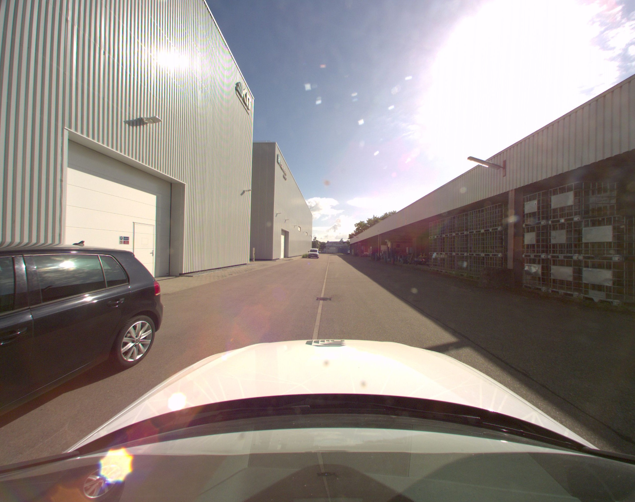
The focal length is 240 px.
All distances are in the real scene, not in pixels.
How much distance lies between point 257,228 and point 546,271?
26516mm

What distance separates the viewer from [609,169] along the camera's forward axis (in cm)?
1074

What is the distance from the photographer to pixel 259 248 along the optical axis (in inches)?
1151

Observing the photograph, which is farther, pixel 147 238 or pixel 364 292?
pixel 147 238

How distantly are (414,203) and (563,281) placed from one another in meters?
13.7

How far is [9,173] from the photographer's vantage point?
16.9 feet

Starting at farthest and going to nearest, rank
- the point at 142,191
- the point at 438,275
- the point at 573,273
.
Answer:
1. the point at 438,275
2. the point at 142,191
3. the point at 573,273

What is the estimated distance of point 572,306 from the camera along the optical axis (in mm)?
6203

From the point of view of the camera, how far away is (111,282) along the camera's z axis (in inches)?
108

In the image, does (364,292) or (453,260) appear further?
(453,260)

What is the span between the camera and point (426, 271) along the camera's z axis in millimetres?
16612

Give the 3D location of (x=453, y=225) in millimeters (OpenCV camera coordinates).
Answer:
(8363, -1543, 15163)

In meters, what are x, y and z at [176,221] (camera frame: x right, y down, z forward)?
(-6.94, -1.31, 11.33)

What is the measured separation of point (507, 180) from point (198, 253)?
14837 millimetres

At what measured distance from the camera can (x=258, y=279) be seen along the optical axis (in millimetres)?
11241

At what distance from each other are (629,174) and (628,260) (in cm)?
899

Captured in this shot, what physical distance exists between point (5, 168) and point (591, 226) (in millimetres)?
14461

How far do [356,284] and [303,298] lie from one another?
3541 millimetres

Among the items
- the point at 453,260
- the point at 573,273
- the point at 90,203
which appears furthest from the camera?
the point at 453,260

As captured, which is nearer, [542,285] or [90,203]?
[90,203]

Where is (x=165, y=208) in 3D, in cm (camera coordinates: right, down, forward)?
(-728, -186, 1105)

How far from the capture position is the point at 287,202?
125ft

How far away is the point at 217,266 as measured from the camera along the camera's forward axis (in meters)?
14.8
